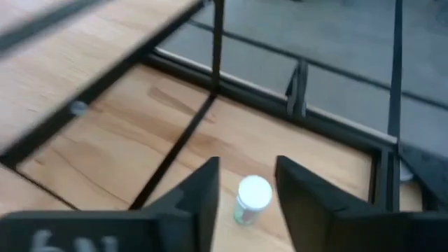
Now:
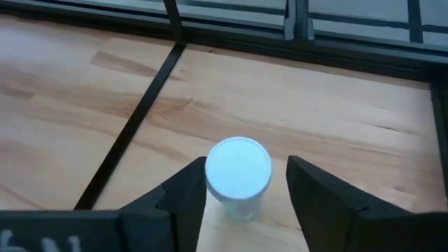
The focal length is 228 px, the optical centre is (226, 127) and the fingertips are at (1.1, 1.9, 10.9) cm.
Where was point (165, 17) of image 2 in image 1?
[209, 75]
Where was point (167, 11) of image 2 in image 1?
[212, 72]
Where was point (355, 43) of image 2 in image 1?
[331, 123]
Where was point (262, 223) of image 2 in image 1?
[256, 228]
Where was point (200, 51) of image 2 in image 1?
[226, 103]
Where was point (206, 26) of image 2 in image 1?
[235, 89]
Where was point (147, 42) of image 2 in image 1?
[189, 87]
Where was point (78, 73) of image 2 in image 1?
[137, 100]
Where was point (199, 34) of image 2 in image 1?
[228, 91]
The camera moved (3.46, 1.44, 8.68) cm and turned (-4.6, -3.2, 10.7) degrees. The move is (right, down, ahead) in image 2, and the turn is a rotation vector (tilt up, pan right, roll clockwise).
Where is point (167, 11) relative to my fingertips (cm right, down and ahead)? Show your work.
In image 1: (212, 72)
Lens distortion: small
Corrected for the turn = (212, 72) rotated by (4.6, 3.2, -10.7) degrees = (213, 55)
Disparity in x = 213 − 167 = 46 px
Pixels from centre = 213 − 226 = -13 px
Depth = (focal length × move right − pixels from centre × move ahead) / disparity = (228 × 3.46 − (-13) × 8.68) / 46 = (788.88 − (-112.84)) / 46 = 901.72 / 46 = 19.6 cm
Right of the camera = (x − centre x) × depth / focal length = (167 − 226) × 19.6 / 228 = -5.1 cm
Down from the camera = (y − centre y) × depth / focal length = (11 − 127) × 19.6 / 228 = -10.0 cm
From the fingertips = (right, down, depth) − fingertips = (-5.1, -10.0, 19.6) − (1.1, 1.9, 10.9) = (-6.2, -11.9, 8.7) cm
Is that point where the fingertips would close? no
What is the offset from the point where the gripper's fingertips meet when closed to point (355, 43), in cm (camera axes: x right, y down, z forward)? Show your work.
In image 1: (331, 123)
Lens distortion: small
Corrected for the turn = (331, 123) rotated by (4.6, 3.2, -10.7) degrees = (343, 83)
Disparity in y = 83 − 43 = 40 px
Pixels from centre = 83 − 127 = -44 px
Depth = (focal length × move down − pixels from centre × move ahead) / disparity = (228 × 1.44 − (-44) × 8.68) / 40 = (328.32 − (-381.92)) / 40 = 710.24 / 40 = 17.8 cm
Right of the camera = (x − centre x) × depth / focal length = (355 − 226) × 17.8 / 228 = 10.1 cm
Down from the camera = (y − centre y) × depth / focal length = (43 − 127) × 17.8 / 228 = -6.6 cm
From the fingertips = (right, down, depth) − fingertips = (10.1, -6.6, 17.8) − (1.1, 1.9, 10.9) = (9.0, -8.5, 6.9) cm
Is that point where the fingertips would close? no
